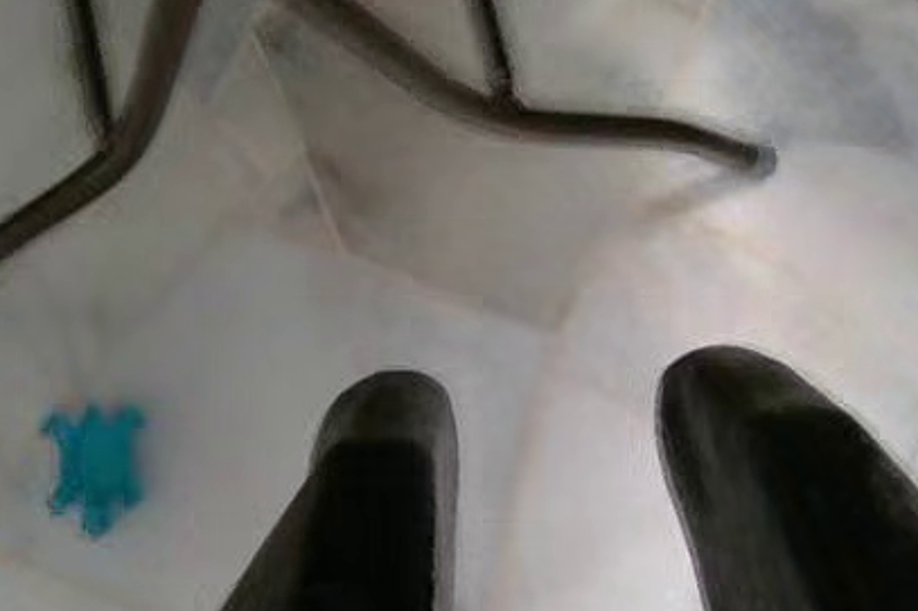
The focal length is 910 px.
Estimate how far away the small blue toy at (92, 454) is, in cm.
64.2
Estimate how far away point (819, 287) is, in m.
0.683
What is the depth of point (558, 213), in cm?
69.0
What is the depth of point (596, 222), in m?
0.688
